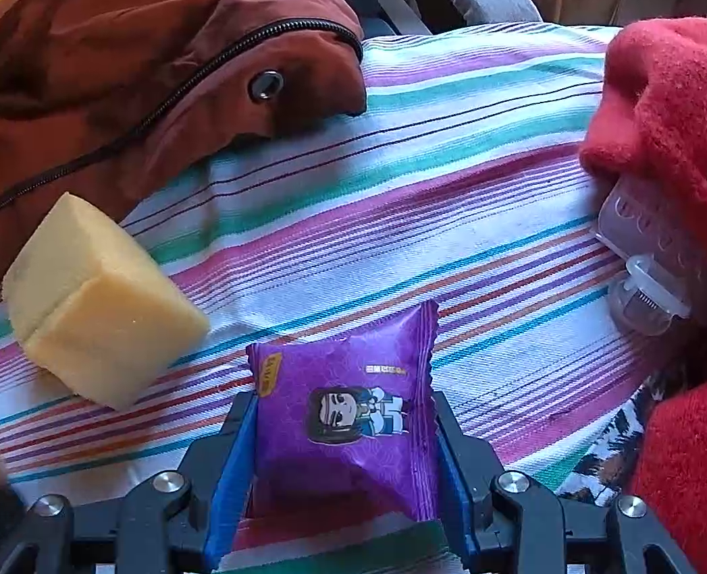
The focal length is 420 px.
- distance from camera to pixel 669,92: 9.9 centimetres
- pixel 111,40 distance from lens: 14.7 centimetres
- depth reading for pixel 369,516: 11.0 centimetres
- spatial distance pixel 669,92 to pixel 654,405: 10.4 centimetres
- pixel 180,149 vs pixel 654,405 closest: pixel 654,405
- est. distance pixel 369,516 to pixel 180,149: 14.9 centimetres
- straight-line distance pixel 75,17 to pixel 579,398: 26.5 centimetres
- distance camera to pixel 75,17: 13.4 centimetres
